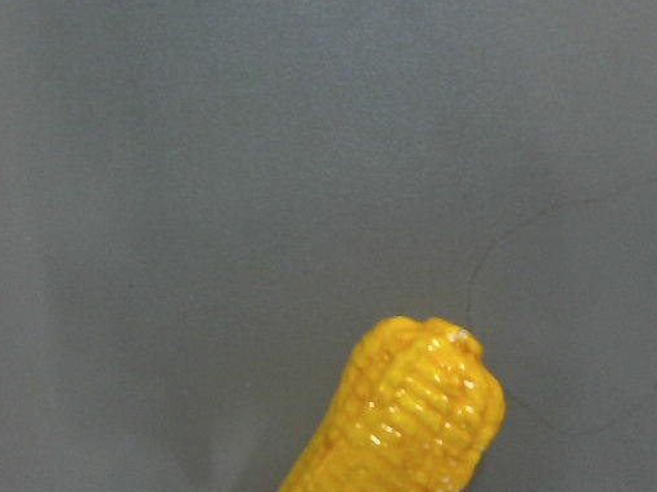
> Give me the depth of the spot at column 482, row 234.
about 18.1 cm
> From the camera's point of view, is the spot at column 345, row 436 or the spot at column 188, row 19 farther away?
the spot at column 188, row 19
> The spot at column 188, row 19 and the spot at column 482, row 234: distance?
about 11.2 cm
> The spot at column 152, row 156 — depth?
about 18.4 cm
> At what distance from the camera does the spot at column 648, row 154 appear?
about 18.0 cm
> depth from camera for the spot at column 180, row 28
about 18.2 cm
